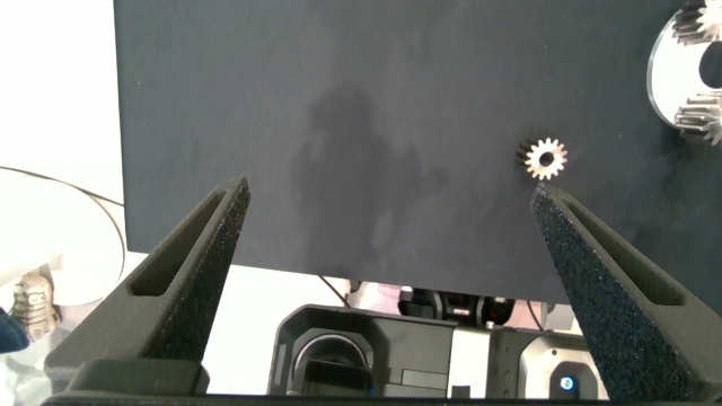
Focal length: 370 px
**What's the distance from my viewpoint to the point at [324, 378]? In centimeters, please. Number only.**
34.5

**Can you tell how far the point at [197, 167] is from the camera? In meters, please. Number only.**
0.385

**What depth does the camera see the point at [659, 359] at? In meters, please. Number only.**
0.071

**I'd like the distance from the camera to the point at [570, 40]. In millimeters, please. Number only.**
357

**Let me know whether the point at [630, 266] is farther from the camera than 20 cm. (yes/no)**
No

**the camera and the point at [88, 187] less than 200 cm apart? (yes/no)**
Yes

